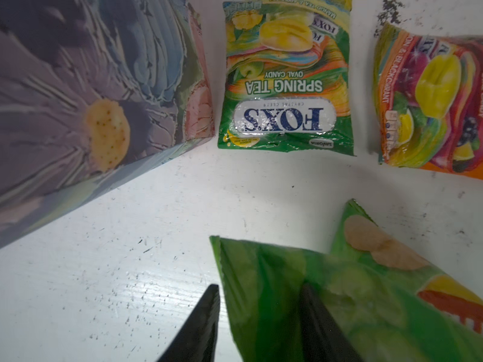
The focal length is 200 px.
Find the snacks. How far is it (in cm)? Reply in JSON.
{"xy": [284, 93], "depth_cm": 19.0}
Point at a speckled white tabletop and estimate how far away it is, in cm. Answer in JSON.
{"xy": [128, 250], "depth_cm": 22.0}
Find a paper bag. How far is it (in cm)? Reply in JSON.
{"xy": [64, 125], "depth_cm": 6.3}
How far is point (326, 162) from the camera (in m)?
0.212
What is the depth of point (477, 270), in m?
0.194
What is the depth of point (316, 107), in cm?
18.9
